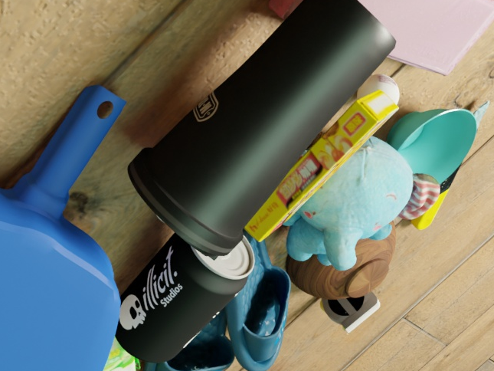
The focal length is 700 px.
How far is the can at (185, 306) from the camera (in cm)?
66.3
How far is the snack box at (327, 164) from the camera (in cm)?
59.8
